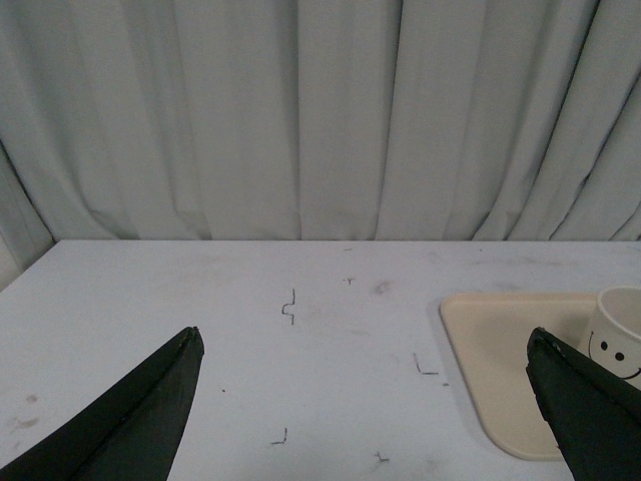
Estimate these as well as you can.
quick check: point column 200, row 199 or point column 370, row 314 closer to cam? Point column 370, row 314
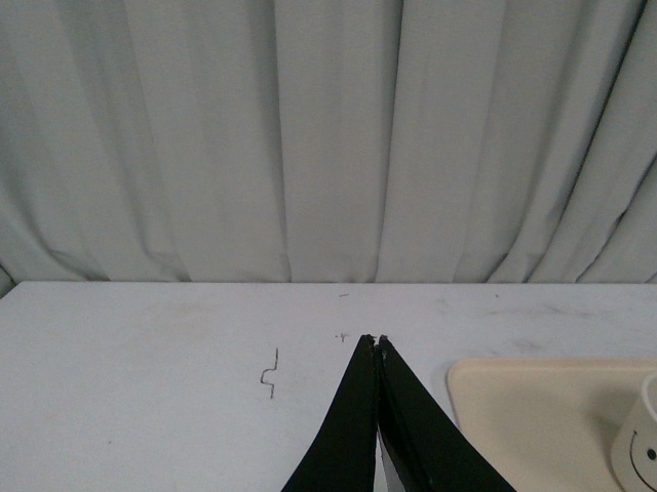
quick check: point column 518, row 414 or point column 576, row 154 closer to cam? Point column 518, row 414
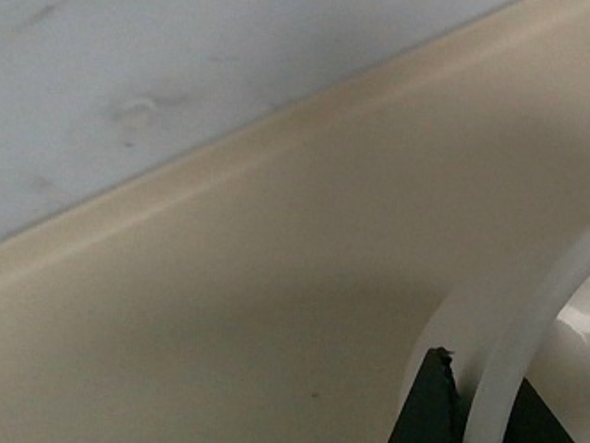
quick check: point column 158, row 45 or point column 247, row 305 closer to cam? Point column 247, row 305
